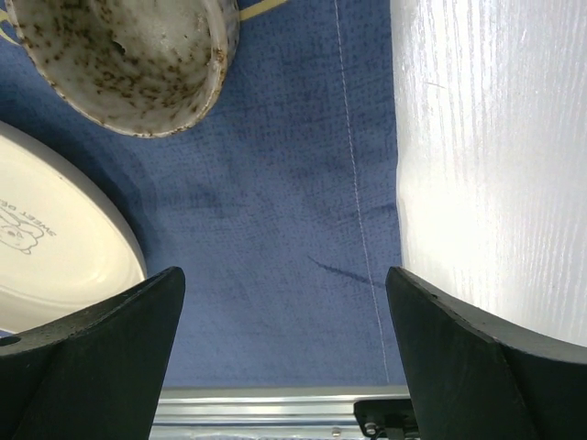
Operator: Which way should the camera pan to push the cup out of the frame as quickly as possible: left or right?
Robot: right
Operator: To centre the cup, which direction would be productive to pan, right or left?
Robot: left
